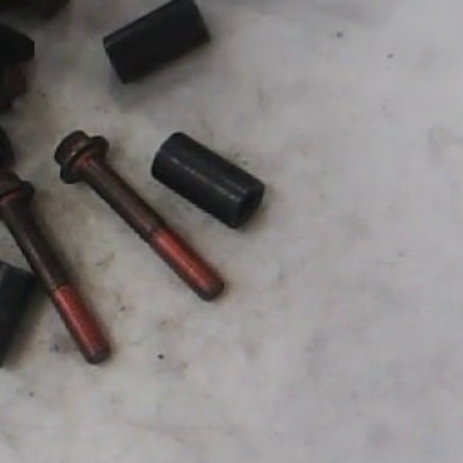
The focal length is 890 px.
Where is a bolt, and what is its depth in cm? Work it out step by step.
Position in the image: (79, 155)
Edge pixels: (64, 139), (218, 294)
Apparent size = √((218 − 64)² + (294 − 139)²) = 218 px
Actual size ≈ 7.4 cm
Distance from the camera = focal length × actual size / apparent size = 890 × 7.4 / 218 = 30.2 cm
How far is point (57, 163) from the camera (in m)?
0.317
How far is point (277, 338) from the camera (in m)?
0.278
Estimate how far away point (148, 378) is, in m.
0.289
